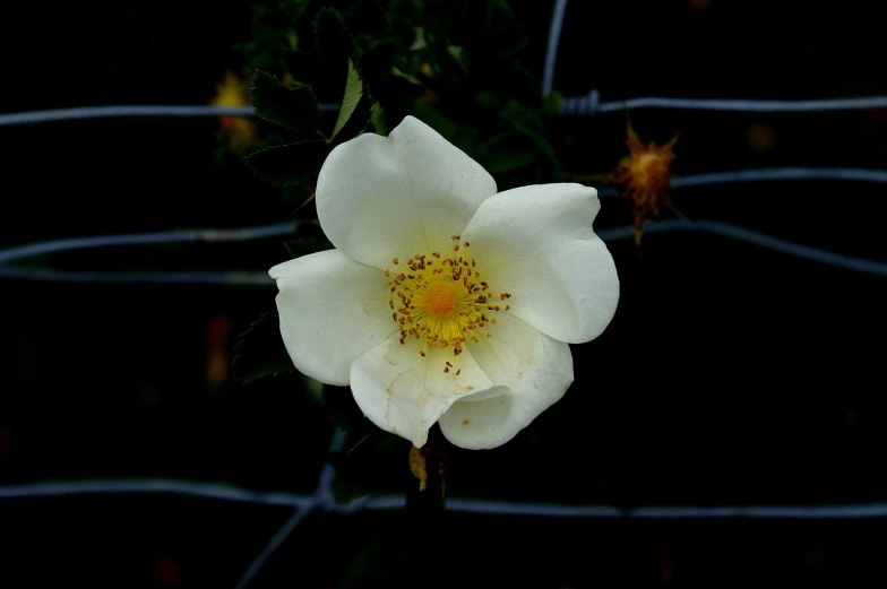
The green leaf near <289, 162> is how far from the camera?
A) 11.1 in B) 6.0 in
B)
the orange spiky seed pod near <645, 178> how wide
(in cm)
1.3 cm
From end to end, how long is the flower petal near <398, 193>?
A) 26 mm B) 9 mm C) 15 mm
A)
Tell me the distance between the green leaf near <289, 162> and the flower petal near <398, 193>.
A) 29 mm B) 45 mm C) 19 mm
C)
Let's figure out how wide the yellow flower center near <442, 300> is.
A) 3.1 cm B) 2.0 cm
B)
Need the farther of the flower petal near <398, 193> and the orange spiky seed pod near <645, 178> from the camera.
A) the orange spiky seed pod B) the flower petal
A)
